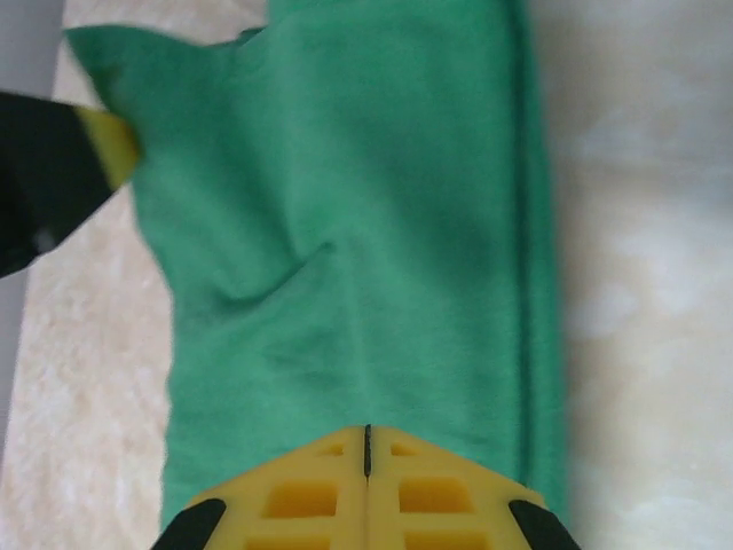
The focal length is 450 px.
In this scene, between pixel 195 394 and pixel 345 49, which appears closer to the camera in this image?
pixel 345 49

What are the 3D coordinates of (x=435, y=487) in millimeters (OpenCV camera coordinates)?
(11, 33, 71)

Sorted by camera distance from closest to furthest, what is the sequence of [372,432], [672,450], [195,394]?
[372,432]
[672,450]
[195,394]

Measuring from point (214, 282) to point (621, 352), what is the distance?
17.2 centimetres

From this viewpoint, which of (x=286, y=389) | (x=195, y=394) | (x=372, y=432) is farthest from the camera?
(x=195, y=394)

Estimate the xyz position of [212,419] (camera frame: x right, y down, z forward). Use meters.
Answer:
(-0.081, 0.073, 0.235)

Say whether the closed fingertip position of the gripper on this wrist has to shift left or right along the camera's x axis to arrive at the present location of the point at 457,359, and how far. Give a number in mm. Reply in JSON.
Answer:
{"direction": "right", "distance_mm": 27}

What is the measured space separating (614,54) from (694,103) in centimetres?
3.0

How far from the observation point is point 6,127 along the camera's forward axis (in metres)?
0.153

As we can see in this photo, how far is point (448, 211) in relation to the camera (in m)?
0.140

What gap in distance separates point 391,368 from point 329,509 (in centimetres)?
8.4

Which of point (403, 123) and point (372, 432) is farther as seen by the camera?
point (403, 123)

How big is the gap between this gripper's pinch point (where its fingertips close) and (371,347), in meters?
0.066

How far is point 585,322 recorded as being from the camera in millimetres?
151

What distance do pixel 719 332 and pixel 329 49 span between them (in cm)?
14.8

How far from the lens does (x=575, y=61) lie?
6.04 inches

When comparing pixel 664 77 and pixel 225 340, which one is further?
pixel 225 340

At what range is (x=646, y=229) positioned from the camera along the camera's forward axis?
0.141 metres

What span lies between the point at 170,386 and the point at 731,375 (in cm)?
25.0

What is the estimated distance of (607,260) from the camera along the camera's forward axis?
0.147 meters

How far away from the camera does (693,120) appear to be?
13.4cm

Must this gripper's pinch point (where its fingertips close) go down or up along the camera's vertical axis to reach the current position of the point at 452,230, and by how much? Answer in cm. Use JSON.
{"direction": "up", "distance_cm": 5.1}

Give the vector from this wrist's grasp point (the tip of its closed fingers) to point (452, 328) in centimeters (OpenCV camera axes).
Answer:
(2.6, -2.0, 4.6)

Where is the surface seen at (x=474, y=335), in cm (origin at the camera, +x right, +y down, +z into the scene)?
(3.3, 1.7, 13.7)

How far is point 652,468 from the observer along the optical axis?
0.457 feet

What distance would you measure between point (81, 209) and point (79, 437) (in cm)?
30.0

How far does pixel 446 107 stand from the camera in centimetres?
14.0
